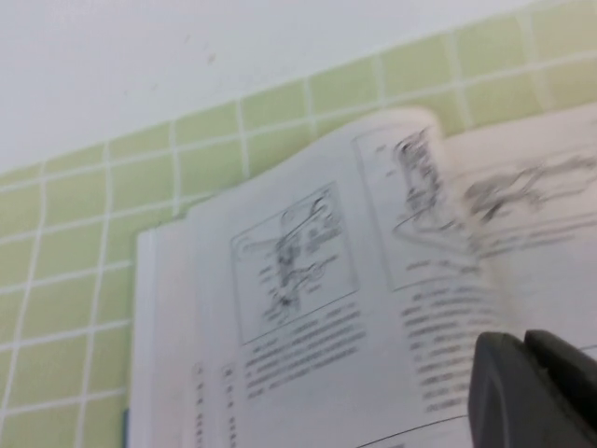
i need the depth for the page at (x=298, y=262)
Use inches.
12.5
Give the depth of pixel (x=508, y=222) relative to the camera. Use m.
0.338
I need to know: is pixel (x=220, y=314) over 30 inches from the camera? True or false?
False
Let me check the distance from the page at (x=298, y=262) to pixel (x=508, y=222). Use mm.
129
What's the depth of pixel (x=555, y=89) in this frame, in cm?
40.7
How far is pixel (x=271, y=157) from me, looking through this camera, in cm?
41.2
